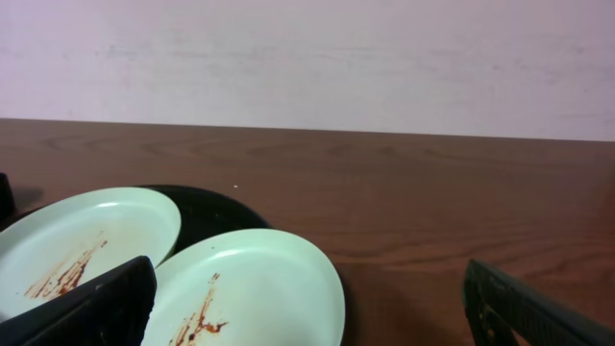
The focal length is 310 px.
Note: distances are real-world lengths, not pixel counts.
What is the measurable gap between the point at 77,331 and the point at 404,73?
0.577 m

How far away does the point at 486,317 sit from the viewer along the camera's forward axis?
8.4 centimetres

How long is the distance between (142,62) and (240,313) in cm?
52.0

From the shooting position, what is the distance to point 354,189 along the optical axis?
0.439 meters

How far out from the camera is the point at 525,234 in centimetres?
36.2

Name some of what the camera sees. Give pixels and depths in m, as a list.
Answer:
- pale wall [307,58]: 0.551 m

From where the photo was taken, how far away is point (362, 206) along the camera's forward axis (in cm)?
40.5

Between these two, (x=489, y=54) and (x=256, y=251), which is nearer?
(x=256, y=251)

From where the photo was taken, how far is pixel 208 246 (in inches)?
11.96

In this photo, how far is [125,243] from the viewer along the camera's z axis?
0.331 m

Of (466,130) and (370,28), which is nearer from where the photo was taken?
(370,28)

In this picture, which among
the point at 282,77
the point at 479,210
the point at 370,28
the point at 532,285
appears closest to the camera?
the point at 532,285

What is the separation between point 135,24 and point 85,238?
395mm

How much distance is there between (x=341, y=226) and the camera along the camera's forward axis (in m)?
0.370

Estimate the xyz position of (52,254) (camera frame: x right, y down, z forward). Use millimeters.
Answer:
(-261, 86, 320)

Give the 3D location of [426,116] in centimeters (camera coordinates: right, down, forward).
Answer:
(23.1, -10.4, 59.2)

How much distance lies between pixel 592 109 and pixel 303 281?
0.642 m

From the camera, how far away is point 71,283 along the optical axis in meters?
0.287
